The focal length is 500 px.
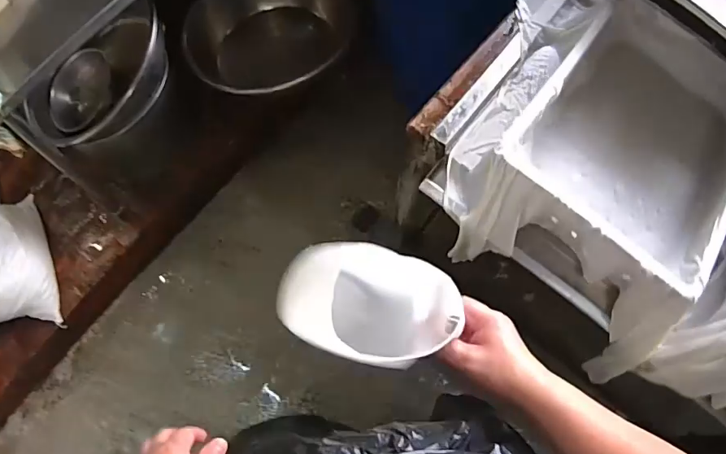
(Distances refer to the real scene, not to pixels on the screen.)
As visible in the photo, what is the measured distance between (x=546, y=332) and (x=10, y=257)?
1.744 metres

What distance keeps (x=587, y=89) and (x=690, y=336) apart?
44.3cm

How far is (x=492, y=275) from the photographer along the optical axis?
5.013ft

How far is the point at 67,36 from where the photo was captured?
903 mm

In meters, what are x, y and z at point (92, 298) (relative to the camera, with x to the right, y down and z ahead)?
(-0.893, 0.249, 1.479)

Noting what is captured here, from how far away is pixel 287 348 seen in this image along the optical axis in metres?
1.491

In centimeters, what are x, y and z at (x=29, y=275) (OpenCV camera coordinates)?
(-105.5, 16.8, 133.0)

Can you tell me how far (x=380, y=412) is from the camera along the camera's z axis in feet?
4.508

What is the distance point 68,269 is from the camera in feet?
4.788

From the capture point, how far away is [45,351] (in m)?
1.438

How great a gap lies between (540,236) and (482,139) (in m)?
0.182

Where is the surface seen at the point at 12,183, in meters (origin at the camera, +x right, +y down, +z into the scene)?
(-1.330, -0.145, 1.561)

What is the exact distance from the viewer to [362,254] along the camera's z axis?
0.575 meters

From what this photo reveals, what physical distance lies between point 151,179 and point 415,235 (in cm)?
85.9

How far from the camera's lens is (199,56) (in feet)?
5.063

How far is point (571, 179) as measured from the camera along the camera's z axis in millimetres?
735

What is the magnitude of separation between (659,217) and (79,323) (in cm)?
168.3
